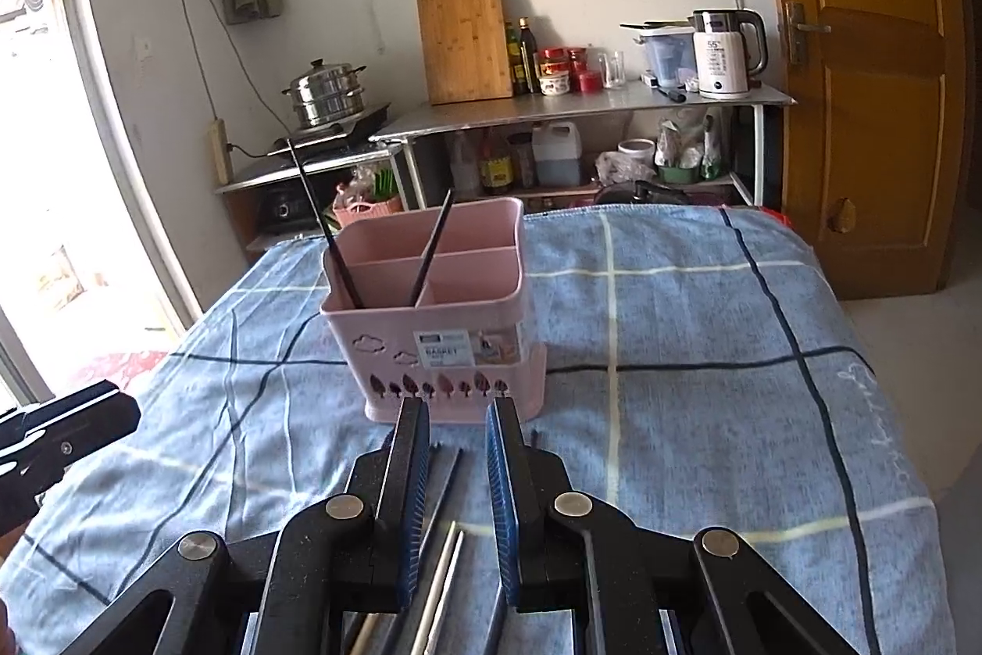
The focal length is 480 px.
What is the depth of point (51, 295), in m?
2.997
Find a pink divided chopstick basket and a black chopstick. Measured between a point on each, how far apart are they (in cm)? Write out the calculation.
Pink divided chopstick basket: at (466, 345), depth ≈ 32.7 cm
Black chopstick: at (427, 259), depth ≈ 33.5 cm
Offset across the image ≈ 6.4 cm
Depth offset = 33.5 − 32.7 = 0.8 cm
Total distance = √(offset across the image² + depth offset²) = √(6.4² + 0.8²) = 6.4 cm
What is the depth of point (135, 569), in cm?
27.3
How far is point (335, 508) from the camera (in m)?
0.076
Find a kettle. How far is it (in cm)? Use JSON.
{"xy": [723, 55], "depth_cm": 96.4}
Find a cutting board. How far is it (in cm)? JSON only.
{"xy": [458, 16], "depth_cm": 146.0}
